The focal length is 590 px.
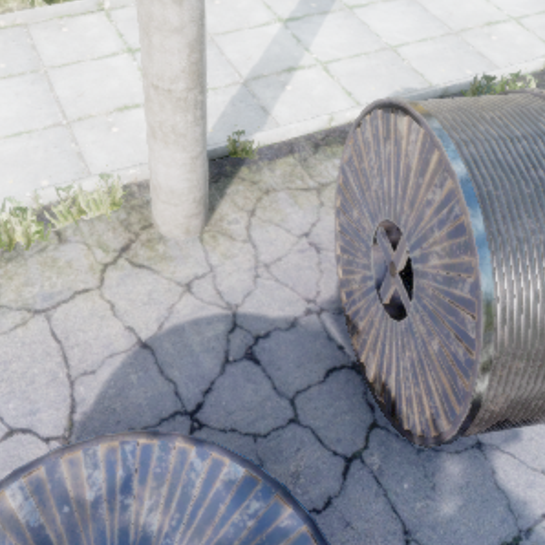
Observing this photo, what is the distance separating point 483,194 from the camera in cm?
275

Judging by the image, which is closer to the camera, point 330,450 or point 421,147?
point 421,147

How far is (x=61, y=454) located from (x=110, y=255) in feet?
7.17

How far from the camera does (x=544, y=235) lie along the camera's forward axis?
2.75 meters

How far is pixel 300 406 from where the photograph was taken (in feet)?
13.8

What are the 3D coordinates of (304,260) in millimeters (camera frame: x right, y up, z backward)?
(262, 114, -5013)

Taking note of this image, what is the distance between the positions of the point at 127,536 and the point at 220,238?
2761 millimetres

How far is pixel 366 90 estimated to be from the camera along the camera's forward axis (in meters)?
6.57

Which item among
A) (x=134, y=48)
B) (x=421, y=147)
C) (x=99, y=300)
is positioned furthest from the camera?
(x=134, y=48)

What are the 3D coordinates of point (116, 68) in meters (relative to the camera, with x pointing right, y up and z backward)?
(-1.78, 2.32, -6.42)

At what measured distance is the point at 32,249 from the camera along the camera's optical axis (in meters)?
4.82

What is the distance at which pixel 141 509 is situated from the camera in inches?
113

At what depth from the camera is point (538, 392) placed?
3.01 m

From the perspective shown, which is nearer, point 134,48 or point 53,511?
point 53,511

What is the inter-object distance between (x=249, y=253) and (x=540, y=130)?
2591 mm

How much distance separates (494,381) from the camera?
2.87m

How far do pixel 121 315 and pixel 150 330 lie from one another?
0.27m

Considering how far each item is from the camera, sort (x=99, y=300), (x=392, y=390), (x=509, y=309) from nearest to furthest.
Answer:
(x=509, y=309) → (x=392, y=390) → (x=99, y=300)

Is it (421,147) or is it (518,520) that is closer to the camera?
(421,147)

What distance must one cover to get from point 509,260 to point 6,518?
264cm

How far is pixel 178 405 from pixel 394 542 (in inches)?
64.4

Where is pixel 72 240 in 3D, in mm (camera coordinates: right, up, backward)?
(-1716, 283, -4911)

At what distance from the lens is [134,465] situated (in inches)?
117
